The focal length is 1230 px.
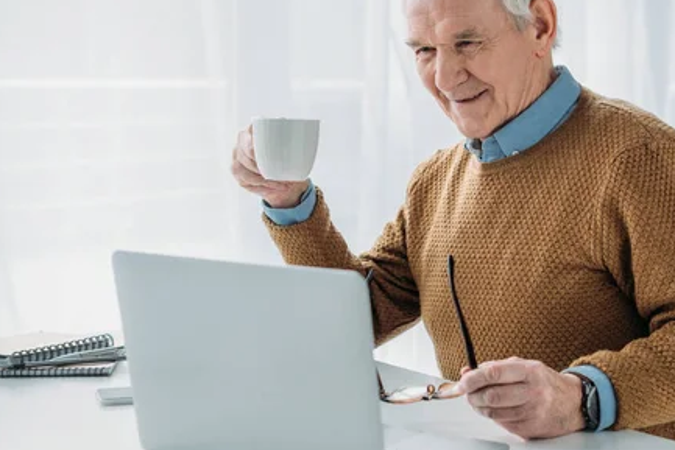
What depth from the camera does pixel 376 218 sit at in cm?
317

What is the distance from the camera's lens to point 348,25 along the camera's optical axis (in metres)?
3.06

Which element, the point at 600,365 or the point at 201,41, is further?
the point at 201,41

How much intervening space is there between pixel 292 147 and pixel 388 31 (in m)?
1.69

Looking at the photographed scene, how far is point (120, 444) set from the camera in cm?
125

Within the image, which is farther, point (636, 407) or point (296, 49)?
point (296, 49)

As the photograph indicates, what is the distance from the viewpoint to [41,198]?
272cm

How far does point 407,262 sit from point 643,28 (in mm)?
2057

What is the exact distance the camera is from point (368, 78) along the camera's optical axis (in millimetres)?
3106

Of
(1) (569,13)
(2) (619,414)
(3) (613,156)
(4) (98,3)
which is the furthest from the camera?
(1) (569,13)

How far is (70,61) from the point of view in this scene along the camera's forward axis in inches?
107

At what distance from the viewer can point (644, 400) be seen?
1273 millimetres

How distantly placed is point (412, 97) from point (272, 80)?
16.4 inches

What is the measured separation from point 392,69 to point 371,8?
0.18 m

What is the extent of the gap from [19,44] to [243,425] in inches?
68.7

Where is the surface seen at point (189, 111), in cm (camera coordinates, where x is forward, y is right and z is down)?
(289, -35, -27)

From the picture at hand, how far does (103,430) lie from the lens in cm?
131

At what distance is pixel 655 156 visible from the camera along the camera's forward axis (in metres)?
1.45

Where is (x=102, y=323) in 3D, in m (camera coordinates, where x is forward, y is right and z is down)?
(2.83, -0.54, 0.22)

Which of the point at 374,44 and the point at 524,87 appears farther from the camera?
the point at 374,44

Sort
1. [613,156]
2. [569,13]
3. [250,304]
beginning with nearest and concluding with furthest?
[250,304], [613,156], [569,13]

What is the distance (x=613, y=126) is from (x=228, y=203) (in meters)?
1.59

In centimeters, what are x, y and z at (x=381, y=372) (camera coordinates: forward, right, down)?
(154, 5, 18)
